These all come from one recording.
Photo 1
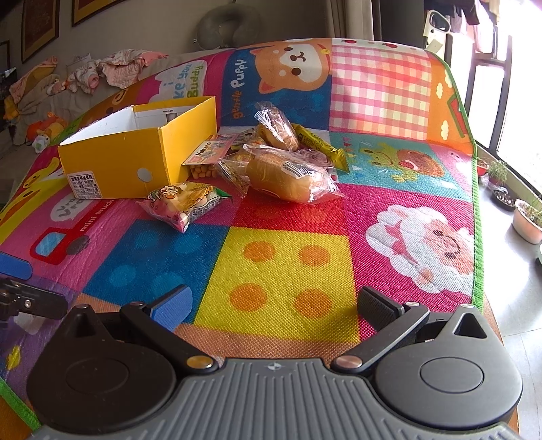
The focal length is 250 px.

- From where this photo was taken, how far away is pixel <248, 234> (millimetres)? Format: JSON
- {"value_mm": 205}
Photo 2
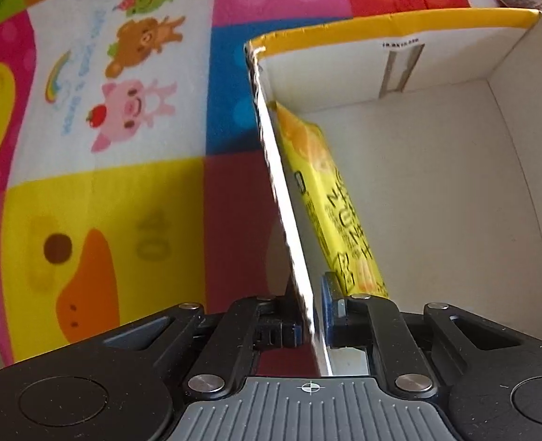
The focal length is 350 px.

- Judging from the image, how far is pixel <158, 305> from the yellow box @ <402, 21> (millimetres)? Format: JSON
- {"value_mm": 207}
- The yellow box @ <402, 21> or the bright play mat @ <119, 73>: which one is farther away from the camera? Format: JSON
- {"value": "bright play mat"}
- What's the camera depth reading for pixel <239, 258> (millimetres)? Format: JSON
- {"value_mm": 206}
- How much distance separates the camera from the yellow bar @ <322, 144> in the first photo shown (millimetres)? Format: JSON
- {"value_mm": 312}
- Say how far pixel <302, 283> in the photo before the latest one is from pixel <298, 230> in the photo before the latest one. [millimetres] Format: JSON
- {"value_mm": 55}
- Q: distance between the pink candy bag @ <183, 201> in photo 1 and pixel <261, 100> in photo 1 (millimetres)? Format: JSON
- {"value_mm": 299}
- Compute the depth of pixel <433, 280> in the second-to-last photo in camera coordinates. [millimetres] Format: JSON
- {"value_mm": 162}
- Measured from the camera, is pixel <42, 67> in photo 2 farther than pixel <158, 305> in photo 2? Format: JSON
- {"value": true}
